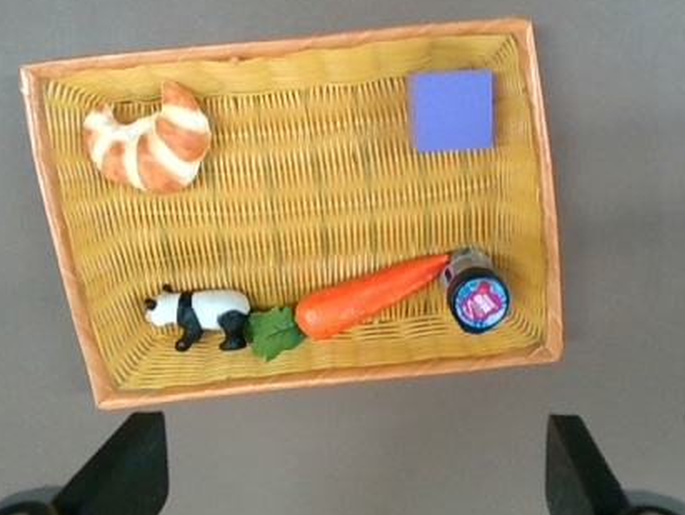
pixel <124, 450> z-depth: 138 mm
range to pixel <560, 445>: 136 mm
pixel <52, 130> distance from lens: 529 mm
